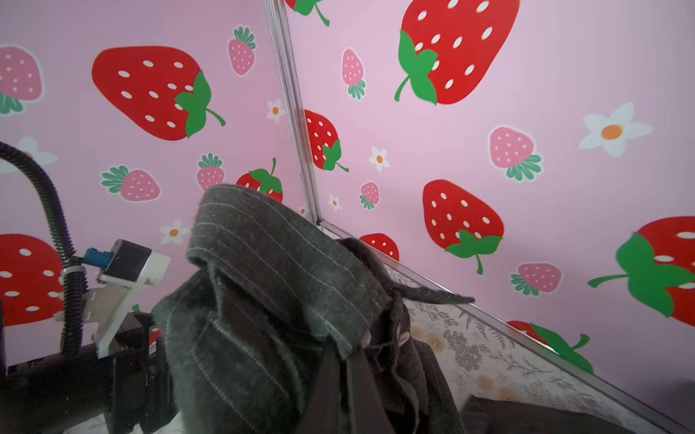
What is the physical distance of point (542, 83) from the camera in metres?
0.340

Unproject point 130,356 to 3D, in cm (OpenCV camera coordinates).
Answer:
(-17.7, 11.3, 20.1)

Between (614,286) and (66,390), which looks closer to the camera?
(66,390)

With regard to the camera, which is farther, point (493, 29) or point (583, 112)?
point (493, 29)

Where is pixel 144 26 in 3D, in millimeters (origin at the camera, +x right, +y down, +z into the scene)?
(-361, -314, 440)

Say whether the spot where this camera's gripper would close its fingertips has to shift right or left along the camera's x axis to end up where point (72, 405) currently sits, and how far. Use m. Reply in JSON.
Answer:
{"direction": "left", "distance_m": 0.210}

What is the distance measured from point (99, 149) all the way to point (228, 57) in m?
0.310

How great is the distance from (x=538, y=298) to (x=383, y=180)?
401 mm

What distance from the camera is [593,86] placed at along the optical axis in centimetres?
30.8

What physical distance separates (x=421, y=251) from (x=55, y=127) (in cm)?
76.6

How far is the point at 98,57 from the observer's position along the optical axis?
0.412 m

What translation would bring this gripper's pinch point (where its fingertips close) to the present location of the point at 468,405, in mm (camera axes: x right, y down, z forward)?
(220, 268, 331)

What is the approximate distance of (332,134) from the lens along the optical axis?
68.1cm

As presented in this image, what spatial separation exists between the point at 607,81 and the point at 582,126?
53 mm

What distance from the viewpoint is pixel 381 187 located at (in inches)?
25.54

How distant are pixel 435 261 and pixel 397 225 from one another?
13.0 cm

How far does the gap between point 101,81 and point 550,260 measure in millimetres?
848

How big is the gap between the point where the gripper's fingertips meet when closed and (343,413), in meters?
0.025

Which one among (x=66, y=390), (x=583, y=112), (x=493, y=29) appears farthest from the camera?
(x=493, y=29)

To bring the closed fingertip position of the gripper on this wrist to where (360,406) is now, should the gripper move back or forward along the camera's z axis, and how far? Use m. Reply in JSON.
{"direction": "back", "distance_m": 0.033}

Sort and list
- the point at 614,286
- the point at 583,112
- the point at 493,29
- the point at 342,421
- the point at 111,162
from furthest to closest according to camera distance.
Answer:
1. the point at 111,162
2. the point at 614,286
3. the point at 493,29
4. the point at 583,112
5. the point at 342,421

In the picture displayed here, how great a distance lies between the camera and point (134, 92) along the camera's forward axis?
1.501ft

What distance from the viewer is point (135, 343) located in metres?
0.232

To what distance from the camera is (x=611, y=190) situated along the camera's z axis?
1.118ft

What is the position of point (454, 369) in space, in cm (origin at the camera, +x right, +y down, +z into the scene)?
(22.1, 29.8, 48.7)

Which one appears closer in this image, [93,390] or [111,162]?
[93,390]

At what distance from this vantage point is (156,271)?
242 mm
